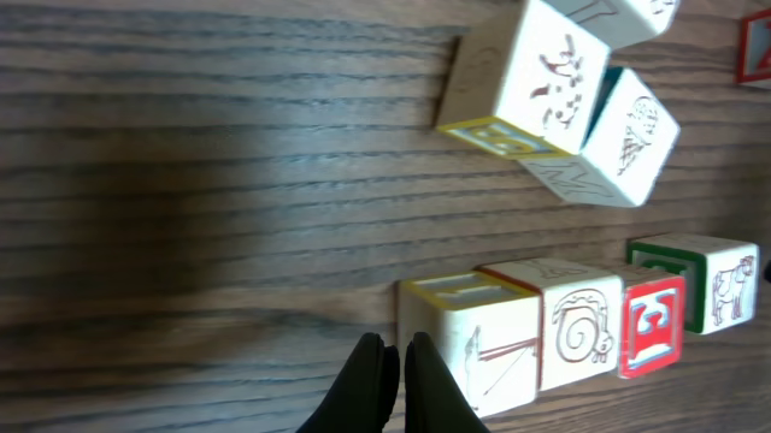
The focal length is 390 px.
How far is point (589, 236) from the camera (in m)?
0.150
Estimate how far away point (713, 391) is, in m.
0.196
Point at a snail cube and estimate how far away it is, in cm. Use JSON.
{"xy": [580, 289], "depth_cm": 10.8}
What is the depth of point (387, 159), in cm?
11.4
